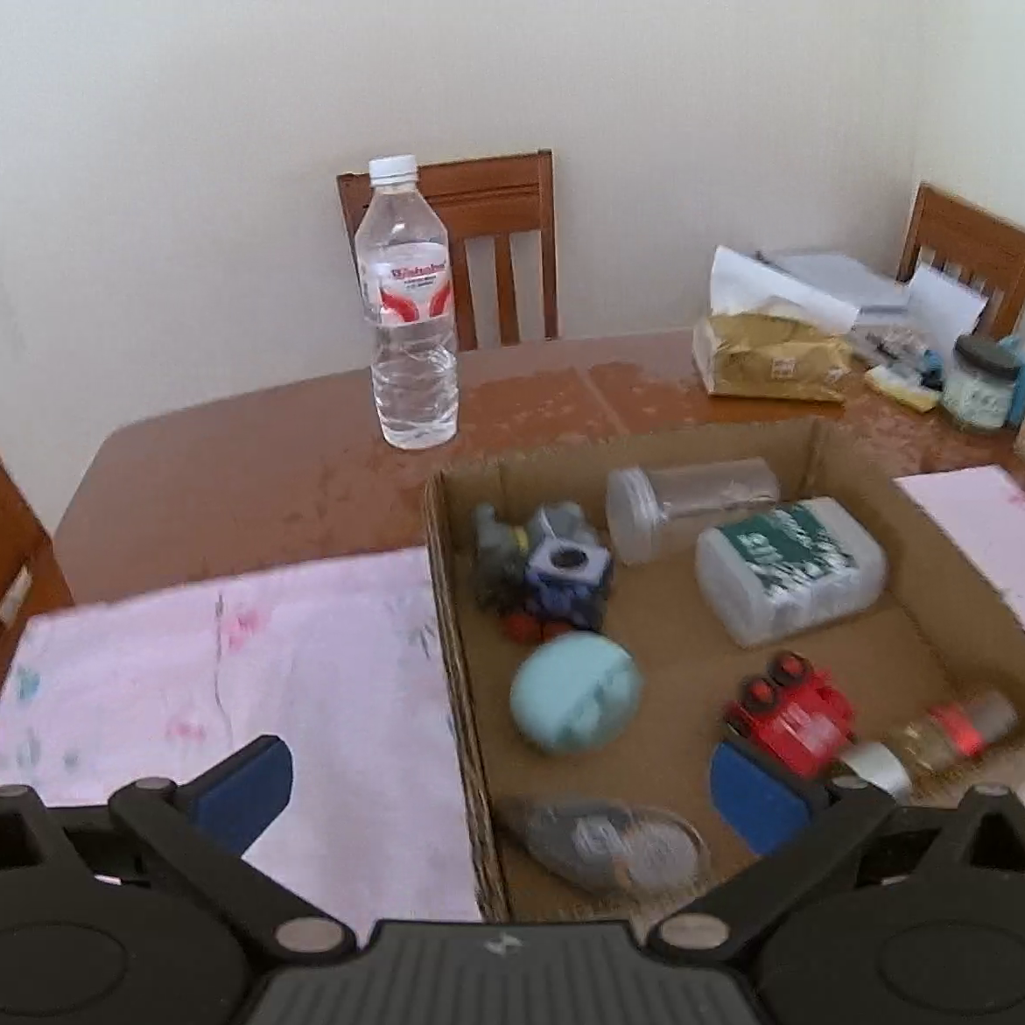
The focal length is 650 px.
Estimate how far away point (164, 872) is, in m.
0.07
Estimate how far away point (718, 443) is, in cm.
35.9
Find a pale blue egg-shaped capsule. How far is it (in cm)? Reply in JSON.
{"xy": [575, 693], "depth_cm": 26.5}
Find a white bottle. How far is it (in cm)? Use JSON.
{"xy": [400, 242], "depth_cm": 38.7}
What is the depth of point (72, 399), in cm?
113.1
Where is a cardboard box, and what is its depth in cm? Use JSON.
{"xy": [939, 634], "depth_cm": 28.4}
